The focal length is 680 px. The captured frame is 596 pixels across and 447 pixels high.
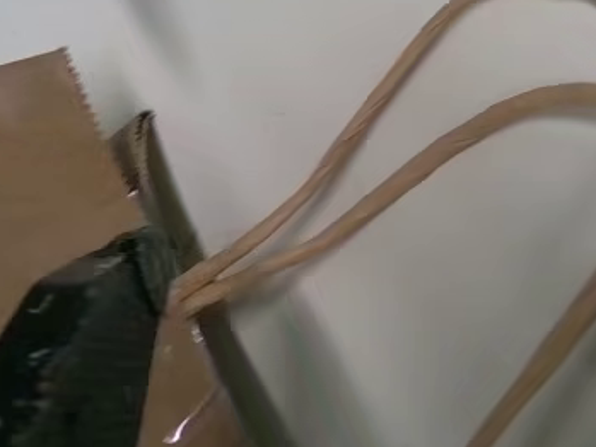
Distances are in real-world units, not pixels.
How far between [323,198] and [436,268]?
0.096 ft

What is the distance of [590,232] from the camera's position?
101mm

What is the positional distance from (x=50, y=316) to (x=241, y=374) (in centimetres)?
7.0

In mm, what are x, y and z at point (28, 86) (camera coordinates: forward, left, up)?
(148, 58, 30)

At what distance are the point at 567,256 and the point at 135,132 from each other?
0.350ft

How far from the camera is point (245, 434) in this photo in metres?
0.126

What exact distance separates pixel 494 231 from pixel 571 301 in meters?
0.017

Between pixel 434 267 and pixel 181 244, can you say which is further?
pixel 181 244

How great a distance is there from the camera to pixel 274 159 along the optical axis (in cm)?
14.5

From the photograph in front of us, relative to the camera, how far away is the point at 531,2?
0.370ft

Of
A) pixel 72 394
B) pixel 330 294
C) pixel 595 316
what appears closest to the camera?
pixel 72 394

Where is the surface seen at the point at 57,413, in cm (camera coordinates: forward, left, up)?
(6.7, 2.3, -1.8)

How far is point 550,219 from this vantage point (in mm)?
105

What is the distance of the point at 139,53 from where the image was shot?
7.19 inches

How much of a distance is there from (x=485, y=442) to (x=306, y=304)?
0.044m

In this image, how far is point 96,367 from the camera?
76mm

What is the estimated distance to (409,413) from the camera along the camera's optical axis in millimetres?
116

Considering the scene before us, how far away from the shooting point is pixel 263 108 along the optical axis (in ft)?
0.491

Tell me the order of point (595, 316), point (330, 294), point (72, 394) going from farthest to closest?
point (330, 294), point (595, 316), point (72, 394)

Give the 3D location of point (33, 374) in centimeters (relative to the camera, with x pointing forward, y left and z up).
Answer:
(6.7, 2.5, -1.5)

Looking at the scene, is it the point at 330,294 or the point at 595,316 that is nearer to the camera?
the point at 595,316

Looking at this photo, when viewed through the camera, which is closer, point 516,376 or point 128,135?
point 516,376
